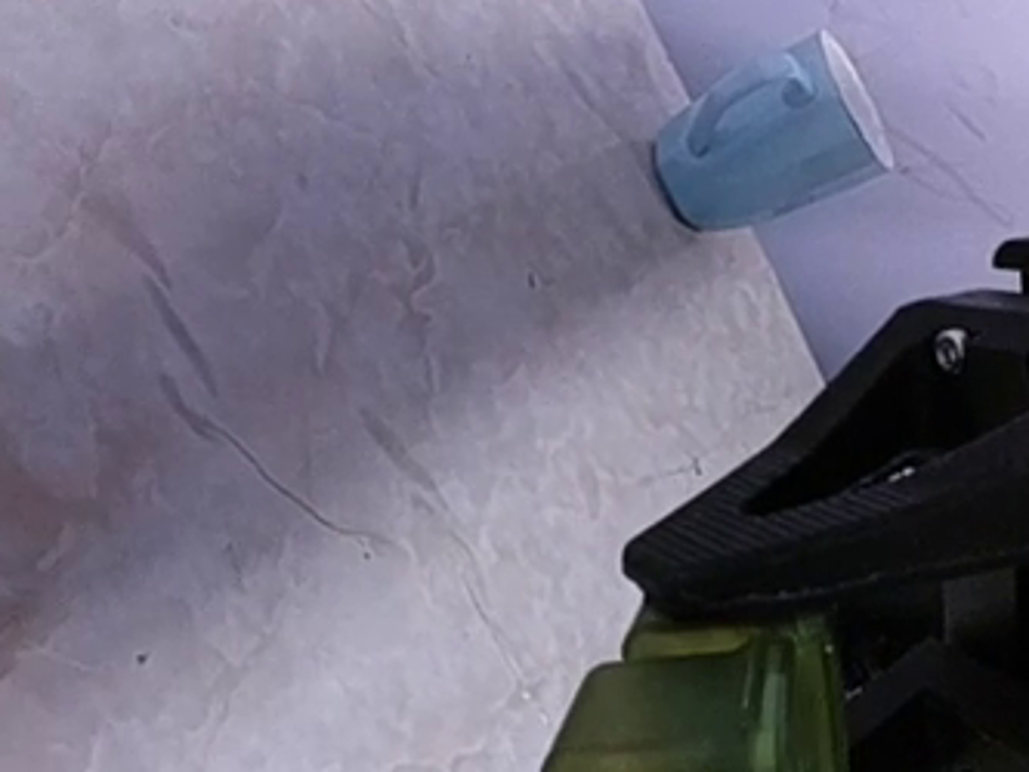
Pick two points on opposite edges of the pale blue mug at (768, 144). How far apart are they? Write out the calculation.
Physical span ~ 7.8 cm
Edge pixels: (735, 68), (795, 207)
Apparent span = sqrt((795 - 735)**2 + (207 - 68)**2) = 151 px
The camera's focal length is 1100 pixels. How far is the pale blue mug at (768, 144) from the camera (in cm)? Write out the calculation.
Distance = focal length * physical span / apparent span = 1100 * 7.8 / 151 = 56.8 cm
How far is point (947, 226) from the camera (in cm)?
72.4
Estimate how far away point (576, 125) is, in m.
0.504
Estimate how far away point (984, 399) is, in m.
0.149
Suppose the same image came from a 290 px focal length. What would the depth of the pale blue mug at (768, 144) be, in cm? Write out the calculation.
Distance = focal length * physical span / apparent span = 290 * 7.8 / 151 = 15.0 cm
